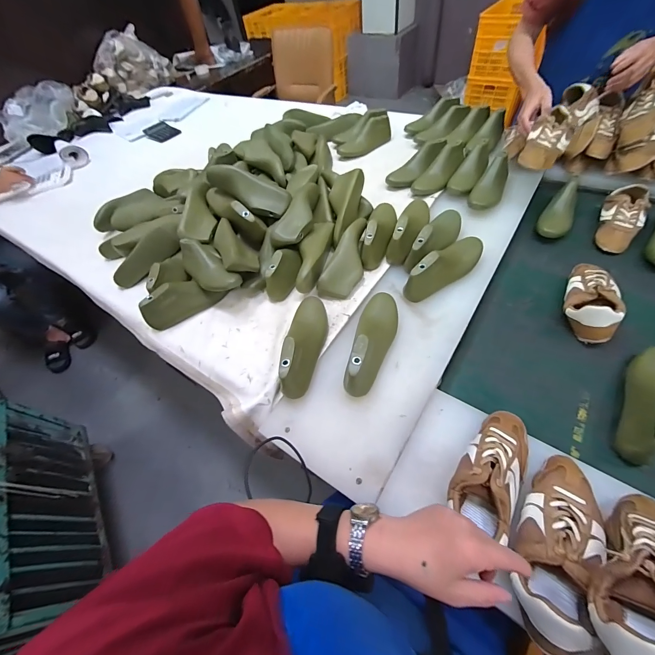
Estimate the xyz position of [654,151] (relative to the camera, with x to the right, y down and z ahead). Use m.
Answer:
(0.859, -0.461, 0.784)

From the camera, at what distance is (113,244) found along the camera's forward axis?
2.814 ft

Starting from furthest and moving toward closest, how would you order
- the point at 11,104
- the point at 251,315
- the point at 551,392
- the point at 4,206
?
the point at 11,104
the point at 4,206
the point at 251,315
the point at 551,392

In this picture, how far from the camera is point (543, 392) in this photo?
1.950 feet

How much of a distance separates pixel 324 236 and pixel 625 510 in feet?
2.392

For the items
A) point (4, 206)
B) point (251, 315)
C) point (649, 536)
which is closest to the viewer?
point (649, 536)

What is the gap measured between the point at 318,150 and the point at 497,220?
66.6cm

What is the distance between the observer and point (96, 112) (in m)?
1.727

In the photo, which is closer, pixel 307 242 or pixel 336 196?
pixel 307 242

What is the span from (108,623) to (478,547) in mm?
275

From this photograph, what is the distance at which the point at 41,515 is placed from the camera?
85.6 centimetres

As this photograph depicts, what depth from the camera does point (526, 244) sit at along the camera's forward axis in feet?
2.663

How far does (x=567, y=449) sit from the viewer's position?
0.521m

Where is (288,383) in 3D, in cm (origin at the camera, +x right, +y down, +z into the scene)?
(-7.1, 10.2, 54.5)

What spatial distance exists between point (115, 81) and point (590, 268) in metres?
2.626

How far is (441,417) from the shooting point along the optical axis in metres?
0.536

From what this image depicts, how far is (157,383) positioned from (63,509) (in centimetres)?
63.1

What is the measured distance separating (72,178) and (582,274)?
6.234 feet

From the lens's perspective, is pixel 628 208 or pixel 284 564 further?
pixel 628 208

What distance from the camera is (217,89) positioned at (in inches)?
78.86

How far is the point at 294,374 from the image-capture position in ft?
1.834

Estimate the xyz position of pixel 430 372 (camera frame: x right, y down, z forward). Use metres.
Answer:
(0.200, 0.088, 0.581)

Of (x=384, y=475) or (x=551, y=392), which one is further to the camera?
(x=551, y=392)
